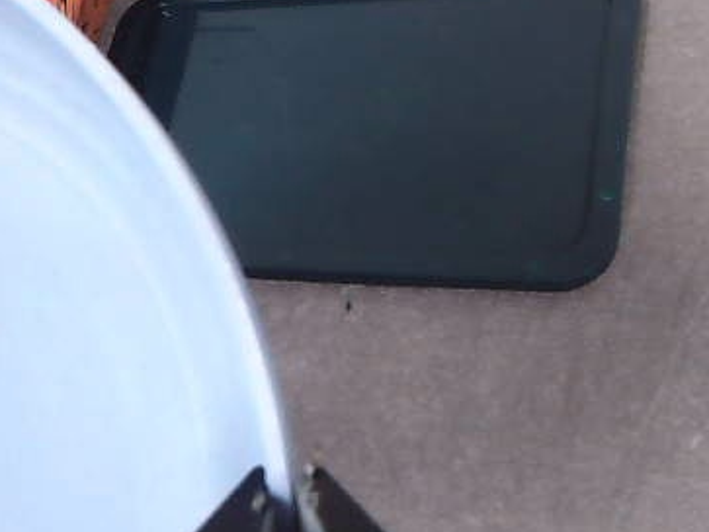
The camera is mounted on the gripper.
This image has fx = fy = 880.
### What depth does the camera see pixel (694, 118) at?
I'd say 38.2 cm.

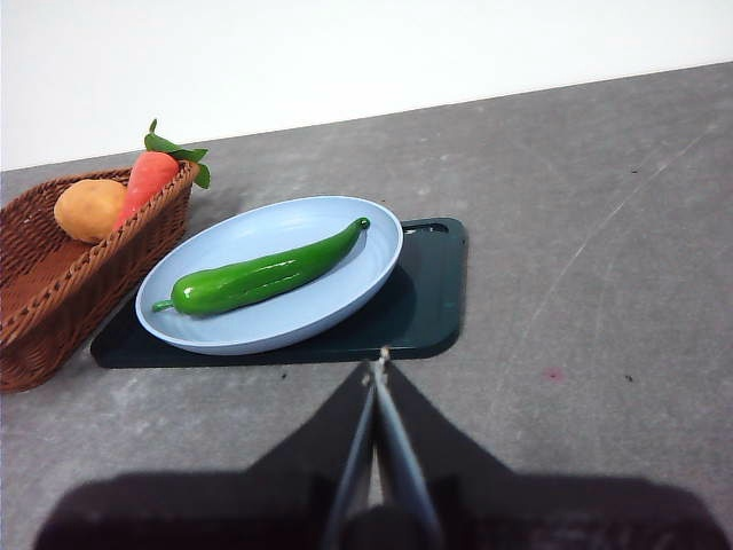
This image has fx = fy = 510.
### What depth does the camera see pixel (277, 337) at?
I'd say 30.5 cm.

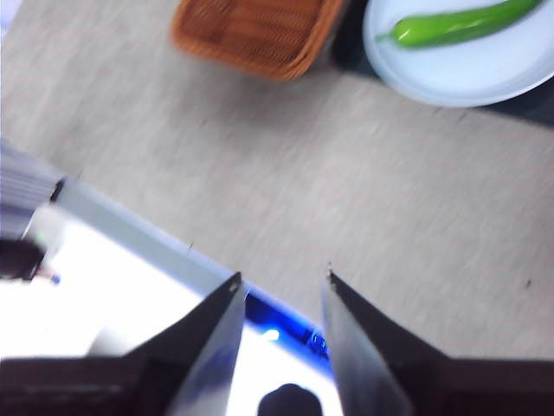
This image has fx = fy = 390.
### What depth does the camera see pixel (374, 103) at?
I'd say 41.6 cm.

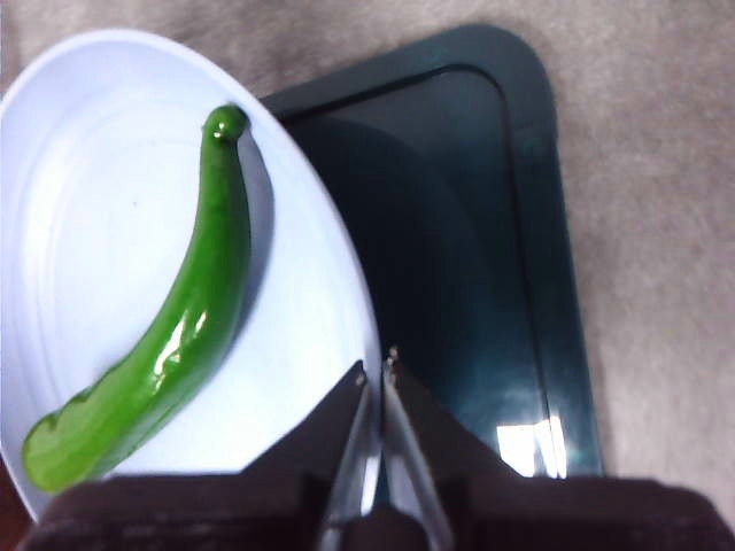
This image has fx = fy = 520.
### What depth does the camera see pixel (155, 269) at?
I'd say 18.1 cm.

